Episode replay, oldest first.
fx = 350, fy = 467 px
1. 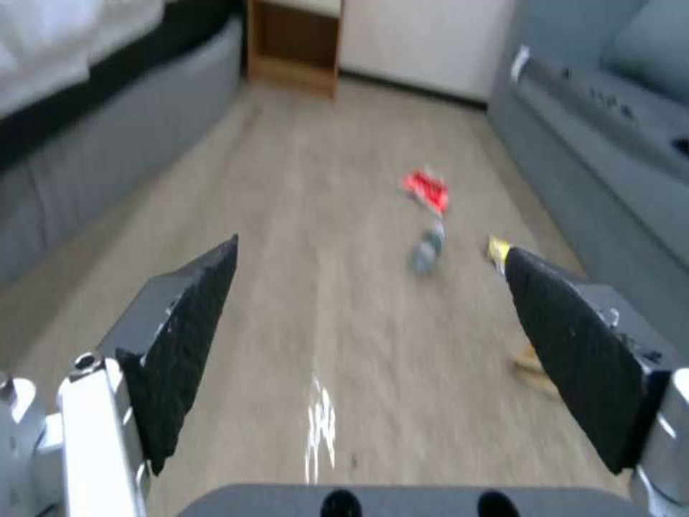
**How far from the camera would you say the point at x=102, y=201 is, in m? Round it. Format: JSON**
{"answer_m": 0.80}

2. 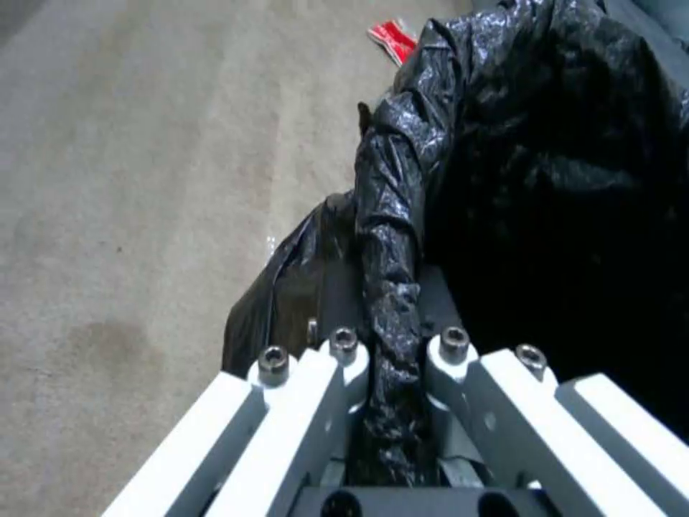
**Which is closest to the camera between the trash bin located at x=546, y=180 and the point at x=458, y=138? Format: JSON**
{"answer": "point at x=458, y=138"}

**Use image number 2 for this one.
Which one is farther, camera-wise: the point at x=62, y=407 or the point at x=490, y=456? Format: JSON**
{"answer": "point at x=62, y=407"}

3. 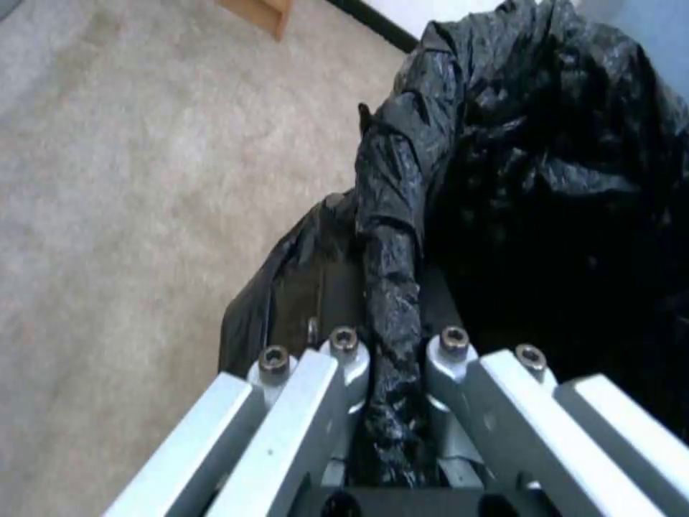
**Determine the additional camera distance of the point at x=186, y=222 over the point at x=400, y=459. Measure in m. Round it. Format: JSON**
{"answer_m": 0.43}

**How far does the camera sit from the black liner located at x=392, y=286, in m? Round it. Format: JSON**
{"answer_m": 0.10}

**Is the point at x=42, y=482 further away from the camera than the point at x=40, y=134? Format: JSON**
{"answer": false}

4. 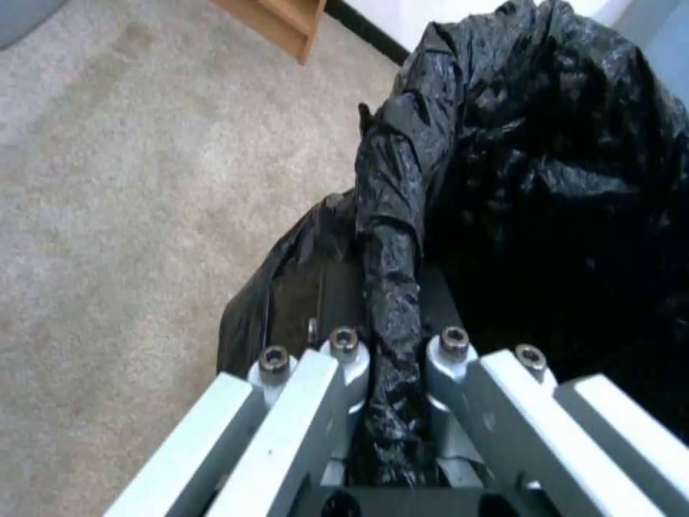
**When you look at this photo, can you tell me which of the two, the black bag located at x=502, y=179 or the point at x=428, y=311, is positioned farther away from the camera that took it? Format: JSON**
{"answer": "black bag located at x=502, y=179"}

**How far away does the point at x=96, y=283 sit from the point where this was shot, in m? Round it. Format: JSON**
{"answer_m": 0.40}

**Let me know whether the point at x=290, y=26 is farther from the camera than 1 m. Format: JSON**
{"answer": false}

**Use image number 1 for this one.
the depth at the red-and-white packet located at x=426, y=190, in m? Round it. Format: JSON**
{"answer_m": 1.12}

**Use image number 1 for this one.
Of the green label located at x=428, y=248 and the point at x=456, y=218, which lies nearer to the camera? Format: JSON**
{"answer": "green label located at x=428, y=248"}

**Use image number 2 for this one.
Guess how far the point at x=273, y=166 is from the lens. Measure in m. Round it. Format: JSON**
{"answer_m": 0.68}

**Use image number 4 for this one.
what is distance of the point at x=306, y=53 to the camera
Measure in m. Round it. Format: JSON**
{"answer_m": 0.86}

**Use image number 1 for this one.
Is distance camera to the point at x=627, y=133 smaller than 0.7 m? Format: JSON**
{"answer": false}

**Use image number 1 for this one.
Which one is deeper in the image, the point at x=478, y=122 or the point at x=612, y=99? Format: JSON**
{"answer": "point at x=478, y=122"}

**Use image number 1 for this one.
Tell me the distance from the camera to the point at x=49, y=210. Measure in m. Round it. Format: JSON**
{"answer_m": 0.67}

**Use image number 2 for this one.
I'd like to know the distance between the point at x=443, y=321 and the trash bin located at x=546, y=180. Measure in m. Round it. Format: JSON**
{"answer_m": 0.12}

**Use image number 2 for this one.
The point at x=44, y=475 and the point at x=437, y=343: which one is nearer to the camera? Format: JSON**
{"answer": "point at x=437, y=343"}

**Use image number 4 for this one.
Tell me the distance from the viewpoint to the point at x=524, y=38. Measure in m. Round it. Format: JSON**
{"answer_m": 0.15}

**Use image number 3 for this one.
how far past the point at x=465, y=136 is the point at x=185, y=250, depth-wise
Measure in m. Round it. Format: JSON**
{"answer_m": 0.33}

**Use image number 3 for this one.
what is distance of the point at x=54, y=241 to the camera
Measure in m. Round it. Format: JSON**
{"answer_m": 0.42}

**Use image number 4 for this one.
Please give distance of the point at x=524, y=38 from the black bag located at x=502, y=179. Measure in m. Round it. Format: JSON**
{"answer_m": 0.05}

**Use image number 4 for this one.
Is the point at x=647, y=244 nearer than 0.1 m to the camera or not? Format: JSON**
{"answer": false}

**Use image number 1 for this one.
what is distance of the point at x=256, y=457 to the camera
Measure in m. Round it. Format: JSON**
{"answer_m": 0.52}

